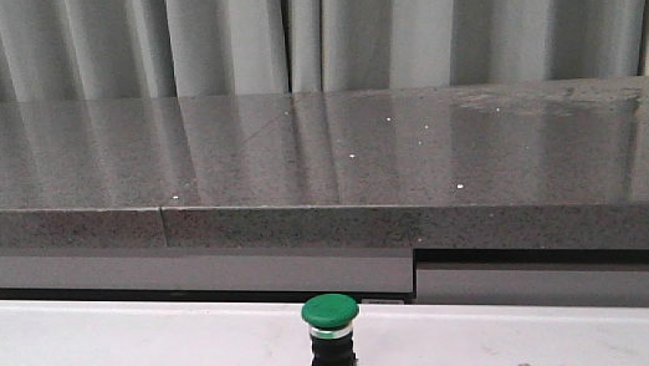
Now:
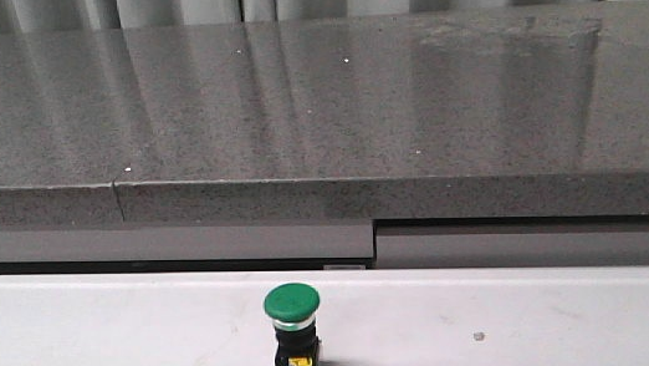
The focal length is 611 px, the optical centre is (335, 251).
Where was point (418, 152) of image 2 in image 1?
[459, 186]
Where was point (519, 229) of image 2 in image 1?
[564, 265]
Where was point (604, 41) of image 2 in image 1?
[645, 105]
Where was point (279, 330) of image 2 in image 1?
[315, 339]
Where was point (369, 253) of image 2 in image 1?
[409, 288]
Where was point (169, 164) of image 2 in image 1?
[215, 194]
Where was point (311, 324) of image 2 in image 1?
[348, 335]
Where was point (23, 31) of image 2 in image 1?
[86, 99]
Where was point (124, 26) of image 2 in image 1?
[180, 95]
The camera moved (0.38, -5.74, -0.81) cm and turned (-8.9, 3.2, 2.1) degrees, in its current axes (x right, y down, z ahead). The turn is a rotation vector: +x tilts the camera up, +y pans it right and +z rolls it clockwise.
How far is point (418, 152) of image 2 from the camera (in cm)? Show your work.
Match in image 1: (459, 186)
Lens distortion: small
With the camera's turn undone = (459, 186) rotated by (8.9, -3.2, -2.1) degrees = (423, 85)
Parallax in y = 85 - 152 = -67 px
Pixels from centre = 85 - 251 = -166 px
Depth = (focal length * move down - pixels from centre * move ahead) / parallax = (611 * (-5.74) - (-166) * (-0.81)) / (-67) = (-3507.14 - 134.46) / (-67) = -3641.6 / (-67) = 54.4 cm
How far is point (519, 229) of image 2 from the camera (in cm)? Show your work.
Match in image 1: (564, 265)
Lens distortion: small
With the camera's turn undone = (564, 265) rotated by (8.9, -3.2, -2.1) degrees = (526, 163)
Parallax in y = 163 - 229 = -66 px
Pixels from centre = 163 - 251 = -88 px
Depth = (focal length * move down - pixels from centre * move ahead) / parallax = (611 * (-5.74) - (-88) * (-0.81)) / (-66) = (-3507.14 - 71.28) / (-66) = -3578.42 / (-66) = 54.2 cm
